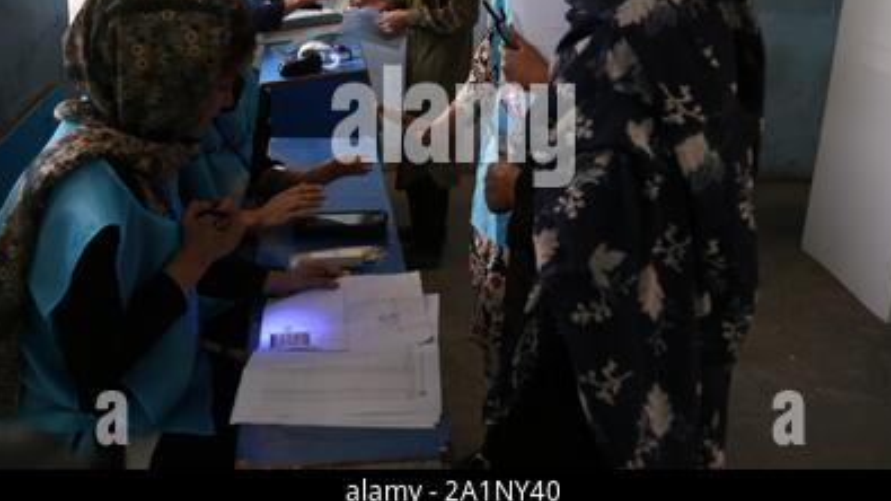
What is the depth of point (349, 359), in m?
1.286
